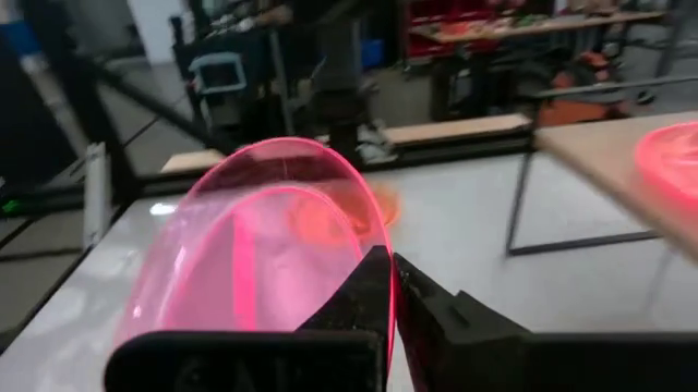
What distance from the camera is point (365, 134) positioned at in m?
0.60

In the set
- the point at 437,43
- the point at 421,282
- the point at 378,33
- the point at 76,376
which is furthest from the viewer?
the point at 378,33

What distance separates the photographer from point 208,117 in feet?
8.20

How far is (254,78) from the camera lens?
7.867 ft

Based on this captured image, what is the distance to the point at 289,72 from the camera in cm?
262.4

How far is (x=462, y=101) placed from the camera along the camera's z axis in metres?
2.67

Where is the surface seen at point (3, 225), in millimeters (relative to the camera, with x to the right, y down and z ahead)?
(-542, 44, 547)

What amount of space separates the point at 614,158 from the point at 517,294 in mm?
155

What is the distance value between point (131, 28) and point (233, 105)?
109.66 inches

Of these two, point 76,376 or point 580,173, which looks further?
point 76,376

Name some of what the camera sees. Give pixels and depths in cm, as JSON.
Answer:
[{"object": "table", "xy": [513, 305], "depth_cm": 33.2}]

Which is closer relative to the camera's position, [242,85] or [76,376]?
[76,376]

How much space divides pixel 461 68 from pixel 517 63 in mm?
458

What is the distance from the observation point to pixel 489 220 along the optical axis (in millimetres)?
444

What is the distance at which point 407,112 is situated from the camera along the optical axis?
10.131ft

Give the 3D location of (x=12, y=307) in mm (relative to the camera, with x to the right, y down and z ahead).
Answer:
(-374, 122, 388)

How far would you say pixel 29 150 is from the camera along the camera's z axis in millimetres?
2322

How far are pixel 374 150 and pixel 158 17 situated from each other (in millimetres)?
4692
